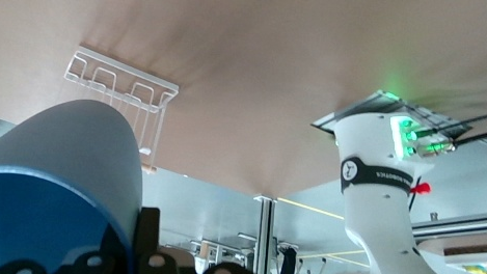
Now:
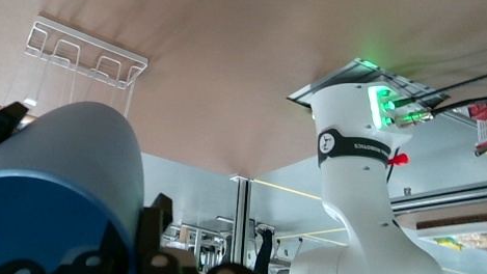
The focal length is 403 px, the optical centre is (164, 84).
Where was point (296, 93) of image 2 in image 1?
[320, 121]
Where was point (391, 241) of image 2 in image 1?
[411, 269]
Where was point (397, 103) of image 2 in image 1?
[419, 133]
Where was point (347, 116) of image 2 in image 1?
[369, 145]
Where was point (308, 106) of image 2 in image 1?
[332, 133]
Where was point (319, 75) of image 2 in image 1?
[342, 104]
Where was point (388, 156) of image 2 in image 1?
[410, 184]
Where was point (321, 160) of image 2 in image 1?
[344, 186]
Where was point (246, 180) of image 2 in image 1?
[270, 200]
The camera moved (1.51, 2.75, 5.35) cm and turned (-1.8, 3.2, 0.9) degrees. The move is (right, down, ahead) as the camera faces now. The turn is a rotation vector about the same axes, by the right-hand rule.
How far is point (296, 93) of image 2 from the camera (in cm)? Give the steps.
Same point in image 1: (320, 121)
Lens distortion: small
Without the rotation = (320, 121) rotated by (1.8, -3.2, -0.9) degrees = (295, 105)
Parallax in y = 105 − 93 = 12 px
Pixels from centre = 105 − 84 = 21 px
Depth = (focal length × move down − pixels from centre × move ahead) ÷ parallax = (403 × 2.75 − 21 × 5.35) ÷ 12 = (1108.25 − 112.35) ÷ 12 = 995.9 ÷ 12 = 83.0 cm
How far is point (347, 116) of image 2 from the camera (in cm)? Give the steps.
Same point in image 1: (369, 145)
Lens distortion: small
Without the rotation = (369, 145) rotated by (1.8, -3.2, -0.9) degrees = (341, 128)
Parallax in y = 128 − 116 = 12 px
Pixels from centre = 128 − 84 = 44 px
Depth = (focal length × move down − pixels from centre × move ahead) ÷ parallax = (403 × 2.75 − 44 × 5.35) ÷ 12 = (1108.25 − 235.4) ÷ 12 = 872.85 ÷ 12 = 72.7 cm
